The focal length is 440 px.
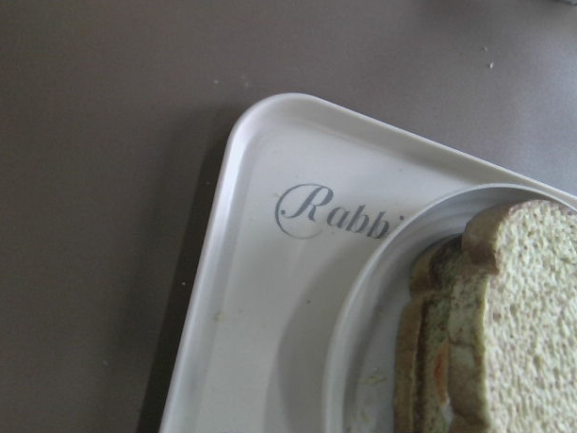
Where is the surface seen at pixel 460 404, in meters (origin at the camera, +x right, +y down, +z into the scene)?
(0.050, 0.054, 0.126)

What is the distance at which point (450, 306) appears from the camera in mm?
144

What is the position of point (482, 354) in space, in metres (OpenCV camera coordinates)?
(0.055, 0.039, 0.124)

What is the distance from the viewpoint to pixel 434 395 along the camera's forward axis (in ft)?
0.451

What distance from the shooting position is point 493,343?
127 millimetres

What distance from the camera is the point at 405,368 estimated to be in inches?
6.12

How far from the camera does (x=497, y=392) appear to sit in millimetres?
123

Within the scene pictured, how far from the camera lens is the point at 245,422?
15.5 centimetres

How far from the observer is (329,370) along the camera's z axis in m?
0.159

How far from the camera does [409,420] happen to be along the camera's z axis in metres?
0.149

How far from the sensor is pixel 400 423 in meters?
0.154
